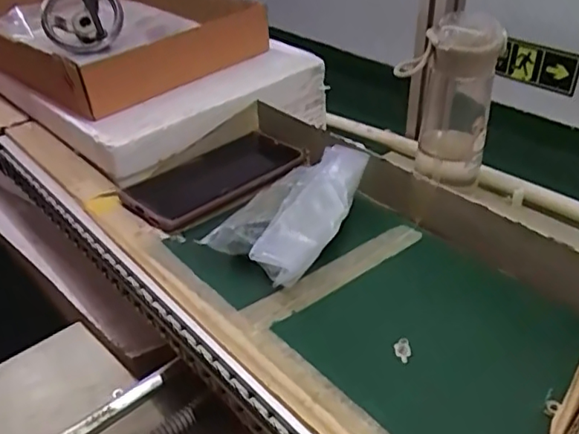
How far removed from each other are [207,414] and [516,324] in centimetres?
25.7

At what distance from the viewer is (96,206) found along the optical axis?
1.798 ft

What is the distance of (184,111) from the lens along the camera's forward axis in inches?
23.72

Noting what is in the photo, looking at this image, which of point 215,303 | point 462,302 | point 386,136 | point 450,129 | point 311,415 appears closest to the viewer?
point 311,415

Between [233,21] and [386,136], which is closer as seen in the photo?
[233,21]

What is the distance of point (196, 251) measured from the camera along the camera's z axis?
17.45 inches

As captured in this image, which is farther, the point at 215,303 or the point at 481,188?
the point at 481,188

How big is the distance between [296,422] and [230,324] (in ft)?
0.276

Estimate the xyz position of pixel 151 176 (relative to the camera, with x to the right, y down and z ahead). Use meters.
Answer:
(-0.137, -0.040, 0.578)

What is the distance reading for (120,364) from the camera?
1.722 feet

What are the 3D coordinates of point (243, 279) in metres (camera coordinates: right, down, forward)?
(-0.036, 0.049, 0.453)

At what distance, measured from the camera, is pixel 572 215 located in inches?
26.34

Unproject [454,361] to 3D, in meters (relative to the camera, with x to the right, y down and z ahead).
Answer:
(0.129, 0.113, 0.454)

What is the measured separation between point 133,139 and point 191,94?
102mm

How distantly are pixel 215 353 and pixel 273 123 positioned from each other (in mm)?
299

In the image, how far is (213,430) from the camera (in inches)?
17.72

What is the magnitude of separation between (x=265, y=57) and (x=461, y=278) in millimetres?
380

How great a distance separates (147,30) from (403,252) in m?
0.610

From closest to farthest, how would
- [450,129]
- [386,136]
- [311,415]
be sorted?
1. [311,415]
2. [450,129]
3. [386,136]

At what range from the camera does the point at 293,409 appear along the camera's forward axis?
13.45 inches

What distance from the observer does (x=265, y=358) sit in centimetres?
36.8

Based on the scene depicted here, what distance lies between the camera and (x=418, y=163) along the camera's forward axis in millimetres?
693

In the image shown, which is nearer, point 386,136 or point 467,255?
point 467,255
